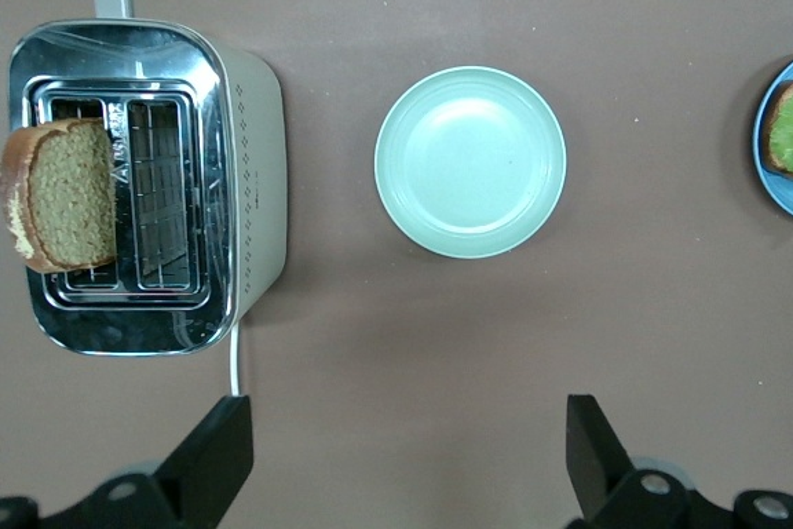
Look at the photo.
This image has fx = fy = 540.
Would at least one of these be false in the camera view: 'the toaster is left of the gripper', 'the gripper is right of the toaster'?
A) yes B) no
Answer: B
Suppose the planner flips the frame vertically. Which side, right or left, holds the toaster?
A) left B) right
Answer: A
